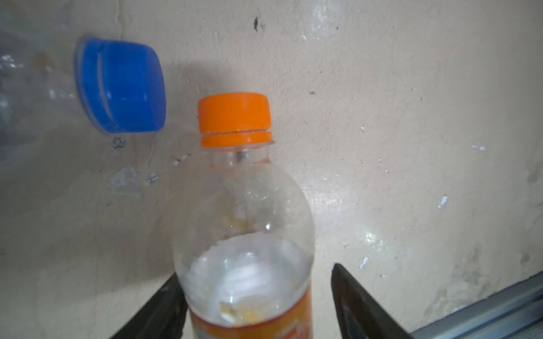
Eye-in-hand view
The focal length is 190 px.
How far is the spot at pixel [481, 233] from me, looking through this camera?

16.8 cm.

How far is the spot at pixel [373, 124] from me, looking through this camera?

12.8 cm.

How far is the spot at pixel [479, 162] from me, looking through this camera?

15.4 cm.

